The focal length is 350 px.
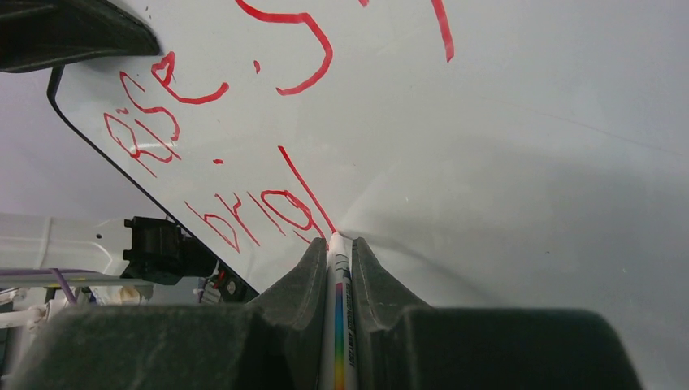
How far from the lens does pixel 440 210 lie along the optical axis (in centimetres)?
14.6

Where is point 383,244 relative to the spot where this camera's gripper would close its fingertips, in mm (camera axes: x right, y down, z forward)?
(28, 6, 35)

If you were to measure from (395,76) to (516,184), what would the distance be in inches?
2.17

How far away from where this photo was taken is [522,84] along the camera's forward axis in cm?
9.8

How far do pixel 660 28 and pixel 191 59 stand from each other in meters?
0.160

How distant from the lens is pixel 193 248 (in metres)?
0.534

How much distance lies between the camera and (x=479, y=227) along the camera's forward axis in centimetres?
14.2

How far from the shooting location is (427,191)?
0.143m

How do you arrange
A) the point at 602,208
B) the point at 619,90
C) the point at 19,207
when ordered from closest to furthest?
the point at 619,90 → the point at 602,208 → the point at 19,207

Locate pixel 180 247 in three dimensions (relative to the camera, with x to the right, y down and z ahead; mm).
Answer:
(-242, 72, 516)

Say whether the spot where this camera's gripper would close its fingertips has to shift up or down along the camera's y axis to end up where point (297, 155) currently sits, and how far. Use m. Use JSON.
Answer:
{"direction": "up", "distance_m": 0.038}

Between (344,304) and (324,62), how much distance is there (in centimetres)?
8.2

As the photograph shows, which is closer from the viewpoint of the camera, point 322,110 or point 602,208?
point 602,208

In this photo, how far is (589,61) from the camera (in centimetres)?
8.7

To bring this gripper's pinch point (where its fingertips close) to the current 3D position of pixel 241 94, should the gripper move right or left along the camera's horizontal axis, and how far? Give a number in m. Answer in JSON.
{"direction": "left", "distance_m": 0.038}

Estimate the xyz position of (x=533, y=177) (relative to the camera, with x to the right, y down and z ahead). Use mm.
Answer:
(62, -7, 115)

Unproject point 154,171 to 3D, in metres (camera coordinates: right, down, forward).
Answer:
(-0.141, -0.020, 0.258)

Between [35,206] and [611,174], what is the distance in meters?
0.884

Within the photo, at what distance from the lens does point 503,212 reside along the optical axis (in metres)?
0.132

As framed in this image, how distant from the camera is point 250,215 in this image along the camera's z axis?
0.235 m

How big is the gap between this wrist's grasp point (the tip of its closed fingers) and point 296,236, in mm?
80

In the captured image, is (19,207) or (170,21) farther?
(19,207)

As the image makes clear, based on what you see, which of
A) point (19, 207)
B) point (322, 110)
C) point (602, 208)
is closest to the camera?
point (602, 208)

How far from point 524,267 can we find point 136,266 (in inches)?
18.90

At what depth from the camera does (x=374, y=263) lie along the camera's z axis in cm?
11.0

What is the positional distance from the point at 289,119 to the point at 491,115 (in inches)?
3.25

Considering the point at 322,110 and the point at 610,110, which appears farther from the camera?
the point at 322,110
